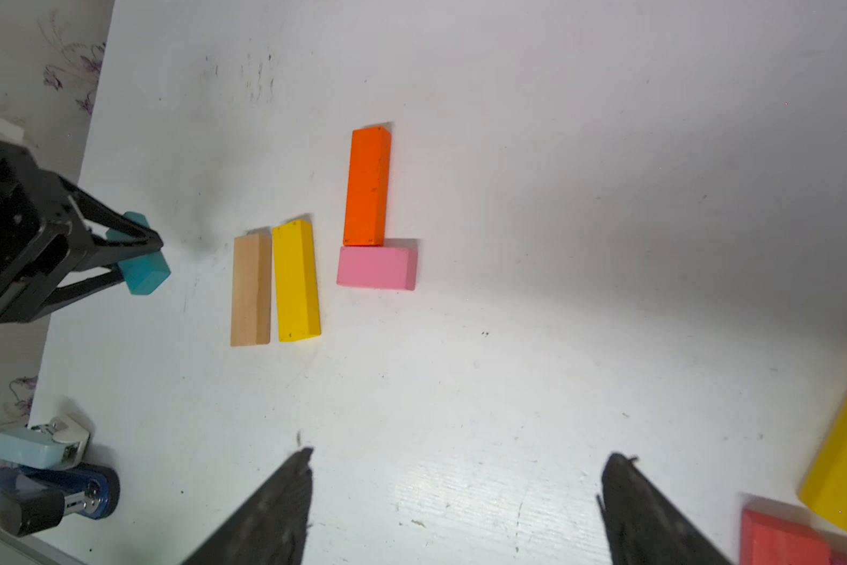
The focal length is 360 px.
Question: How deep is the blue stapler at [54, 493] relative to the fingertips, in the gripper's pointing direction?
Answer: 12.9 cm

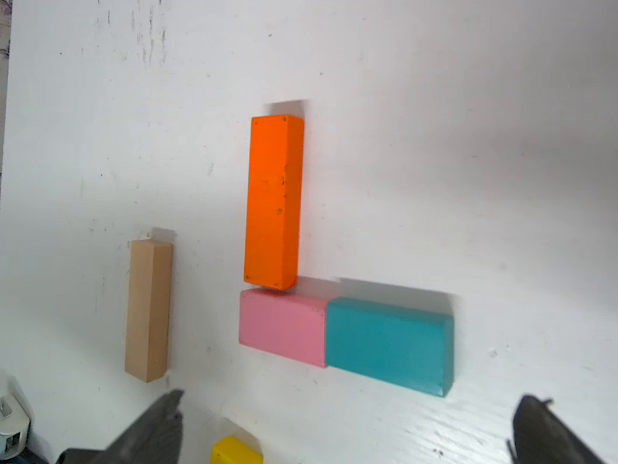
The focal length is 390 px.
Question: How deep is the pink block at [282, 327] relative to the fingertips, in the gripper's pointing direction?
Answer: 8.8 cm

